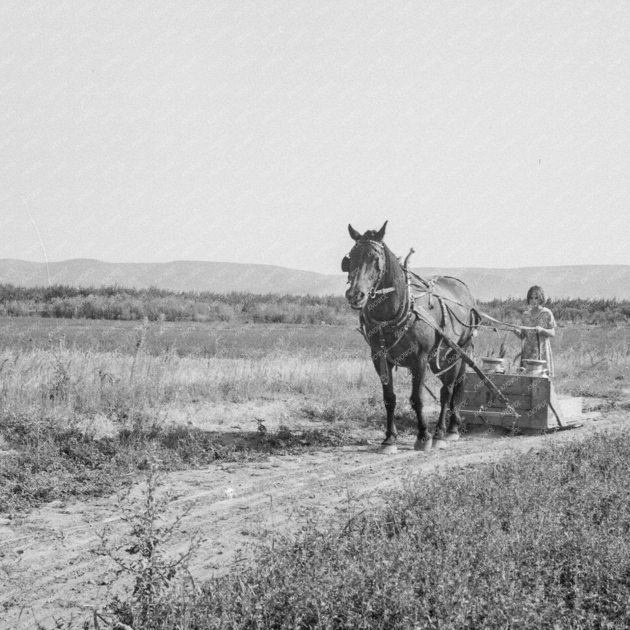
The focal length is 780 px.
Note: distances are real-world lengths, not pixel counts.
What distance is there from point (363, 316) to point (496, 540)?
5568mm

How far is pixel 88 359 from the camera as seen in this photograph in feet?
50.3

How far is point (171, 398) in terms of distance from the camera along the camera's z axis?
12794mm

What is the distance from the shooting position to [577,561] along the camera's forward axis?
186 inches

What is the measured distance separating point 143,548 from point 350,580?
1131mm

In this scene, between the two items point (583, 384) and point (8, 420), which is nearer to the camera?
point (8, 420)

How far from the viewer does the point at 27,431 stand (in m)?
9.55

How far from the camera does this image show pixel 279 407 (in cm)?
1329

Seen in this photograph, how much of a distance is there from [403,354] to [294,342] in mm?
20449

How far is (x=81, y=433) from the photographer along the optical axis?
31.6ft

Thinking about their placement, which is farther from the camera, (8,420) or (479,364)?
(479,364)

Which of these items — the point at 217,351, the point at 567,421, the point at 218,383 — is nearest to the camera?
the point at 567,421

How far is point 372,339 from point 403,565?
231 inches

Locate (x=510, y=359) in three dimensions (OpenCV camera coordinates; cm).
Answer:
(345, 78, 1358)

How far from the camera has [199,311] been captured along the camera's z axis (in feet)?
174

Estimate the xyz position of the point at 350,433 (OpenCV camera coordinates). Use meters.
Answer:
(0.53, 1.76, 11.58)

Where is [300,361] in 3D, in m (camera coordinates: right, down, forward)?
(-0.32, 1.06, 17.76)

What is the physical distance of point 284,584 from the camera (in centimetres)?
434

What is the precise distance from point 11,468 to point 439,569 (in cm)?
518

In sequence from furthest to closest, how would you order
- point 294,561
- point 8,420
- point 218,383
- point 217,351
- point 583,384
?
point 217,351, point 583,384, point 218,383, point 8,420, point 294,561

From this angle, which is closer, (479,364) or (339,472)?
(339,472)

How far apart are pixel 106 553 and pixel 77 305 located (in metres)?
49.5

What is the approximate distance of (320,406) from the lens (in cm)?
1331
